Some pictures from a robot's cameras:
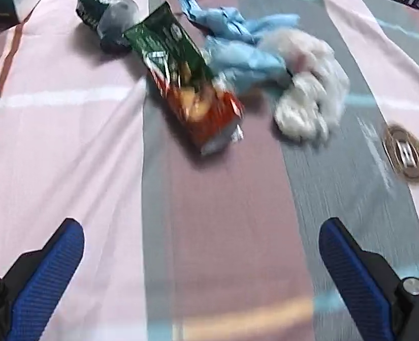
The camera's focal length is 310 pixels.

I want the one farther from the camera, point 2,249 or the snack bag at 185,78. The snack bag at 185,78, it's more distant.
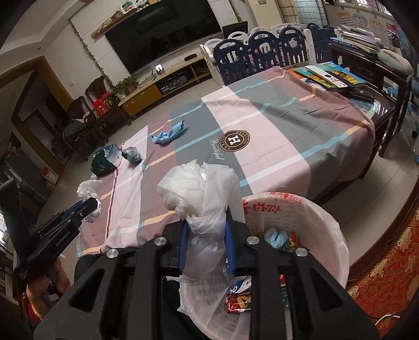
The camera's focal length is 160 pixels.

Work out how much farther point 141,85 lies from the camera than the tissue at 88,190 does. Close to 1.884 metres.
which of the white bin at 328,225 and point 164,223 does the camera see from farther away Point 164,223 is the farther one.
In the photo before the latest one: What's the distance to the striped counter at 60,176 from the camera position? Looks like 0.221 metres.
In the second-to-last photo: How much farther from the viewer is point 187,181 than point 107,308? 0.057 metres farther.
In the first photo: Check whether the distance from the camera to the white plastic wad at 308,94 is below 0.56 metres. yes
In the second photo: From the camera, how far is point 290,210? Its depth is about 0.265 metres.
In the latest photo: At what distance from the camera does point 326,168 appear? Roughly 0.282 metres.
